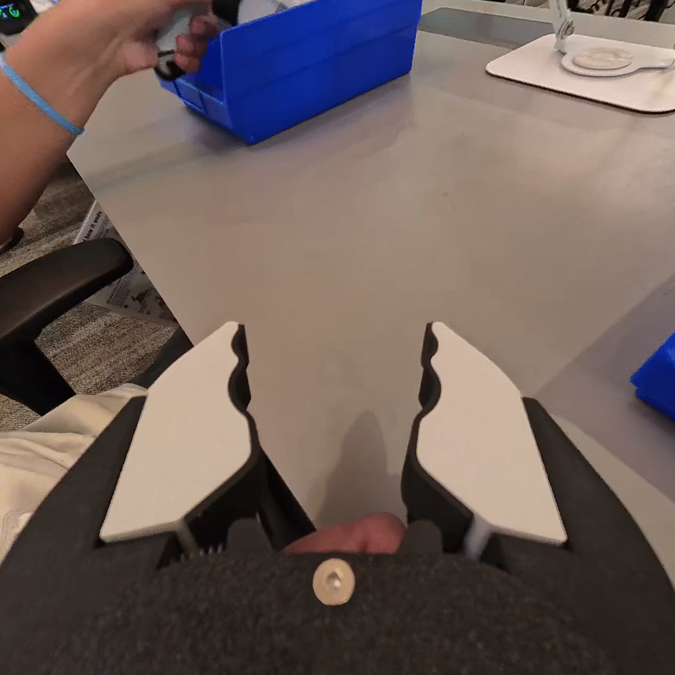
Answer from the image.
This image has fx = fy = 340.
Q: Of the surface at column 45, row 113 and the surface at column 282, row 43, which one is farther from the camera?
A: surface at column 282, row 43
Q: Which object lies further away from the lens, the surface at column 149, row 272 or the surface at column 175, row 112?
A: surface at column 175, row 112
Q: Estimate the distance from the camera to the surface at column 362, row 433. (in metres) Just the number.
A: 0.184
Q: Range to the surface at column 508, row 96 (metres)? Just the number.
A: 0.409
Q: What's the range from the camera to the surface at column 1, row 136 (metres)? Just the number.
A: 0.296
